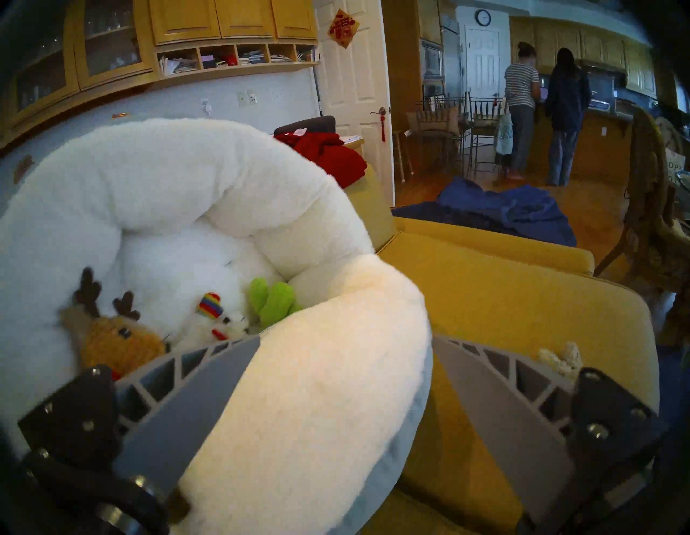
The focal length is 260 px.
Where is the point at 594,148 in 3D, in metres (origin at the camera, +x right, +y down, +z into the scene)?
(3.088, -1.487, 2.604)

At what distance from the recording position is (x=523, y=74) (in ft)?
7.232

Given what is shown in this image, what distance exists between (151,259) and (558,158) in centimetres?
357.9

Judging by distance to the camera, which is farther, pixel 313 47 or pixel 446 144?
pixel 446 144

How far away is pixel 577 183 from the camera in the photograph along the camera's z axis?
273.4 cm

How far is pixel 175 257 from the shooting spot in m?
0.320

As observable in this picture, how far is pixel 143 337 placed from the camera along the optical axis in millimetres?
185

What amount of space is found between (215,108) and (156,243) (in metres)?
1.923

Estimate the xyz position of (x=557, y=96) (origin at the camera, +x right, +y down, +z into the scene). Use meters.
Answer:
(2.134, -1.727, 2.132)

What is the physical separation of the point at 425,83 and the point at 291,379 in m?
3.743

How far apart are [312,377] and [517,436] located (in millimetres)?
157

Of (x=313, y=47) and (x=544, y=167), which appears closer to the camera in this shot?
(x=313, y=47)

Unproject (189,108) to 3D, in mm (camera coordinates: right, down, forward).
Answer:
(-1042, -1071, 1561)

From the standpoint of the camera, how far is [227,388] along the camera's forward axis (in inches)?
3.49

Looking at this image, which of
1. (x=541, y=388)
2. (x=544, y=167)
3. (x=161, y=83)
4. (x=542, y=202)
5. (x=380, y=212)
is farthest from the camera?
(x=544, y=167)

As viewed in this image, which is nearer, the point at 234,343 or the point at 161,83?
the point at 234,343

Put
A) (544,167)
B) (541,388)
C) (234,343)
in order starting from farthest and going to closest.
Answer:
1. (544,167)
2. (234,343)
3. (541,388)

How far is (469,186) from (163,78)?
276.0 centimetres

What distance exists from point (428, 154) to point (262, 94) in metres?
2.339

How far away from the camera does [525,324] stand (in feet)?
1.397

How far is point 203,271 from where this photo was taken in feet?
1.169

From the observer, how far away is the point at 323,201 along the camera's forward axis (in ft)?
1.264

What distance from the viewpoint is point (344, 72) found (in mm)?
2172
